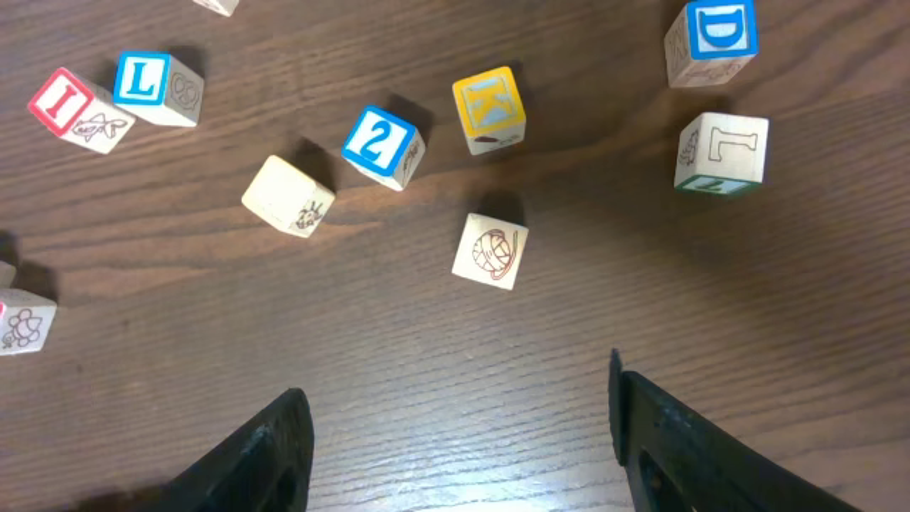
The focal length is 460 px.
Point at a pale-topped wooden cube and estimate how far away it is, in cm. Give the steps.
Pixel: (491, 248)
Edge pixels: (481, 282), (498, 221)
Size in pixels = sqrt((498 - 481)^2 + (282 - 221)^2) = 63 px
Real size ≈ 3.0 cm
Distance = focal length * real size / size in pixels = 460 * 3.0 / 63 = 21.9 cm
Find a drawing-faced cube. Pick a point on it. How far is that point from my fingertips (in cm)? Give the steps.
Where the fingertips would meet: pixel (449, 423), depth ≈ 9.5 cm
Drawing-faced cube: pixel (159, 87), depth ≈ 24.5 cm
Ahead = object depth - fingertip depth = 24.5 - 9.5 = 15.0 cm
Right of the fingertips ≈ -15.6 cm
Down from the fingertips ≈ -12.4 cm
Distance = sqrt(ahead^2 + right^2 + down^2) = sqrt(15.0^2 + (-15.6)^2 + (-12.4)^2) = 24.9 cm
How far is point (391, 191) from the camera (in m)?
0.259
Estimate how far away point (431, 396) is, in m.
0.246
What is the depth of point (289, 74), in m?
0.273
